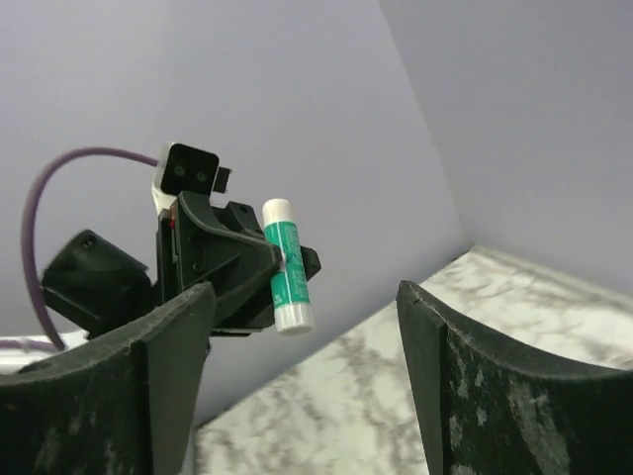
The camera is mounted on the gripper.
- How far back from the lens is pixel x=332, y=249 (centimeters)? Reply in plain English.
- The camera is separated from pixel x=332, y=249 by 83cm.
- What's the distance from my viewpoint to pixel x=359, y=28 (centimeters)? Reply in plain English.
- Pixel x=359, y=28 lies at roughly 74cm from the camera.
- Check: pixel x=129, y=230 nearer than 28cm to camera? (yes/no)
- no
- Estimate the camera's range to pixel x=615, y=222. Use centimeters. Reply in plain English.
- Seen from the camera, pixel x=615, y=222 lies at a depth of 55cm.
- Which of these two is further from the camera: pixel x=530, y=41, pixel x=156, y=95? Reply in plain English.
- Looking at pixel x=530, y=41 and pixel x=156, y=95, the one further back is pixel x=156, y=95.
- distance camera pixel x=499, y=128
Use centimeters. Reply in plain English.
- The depth at pixel x=499, y=128 is 66cm.
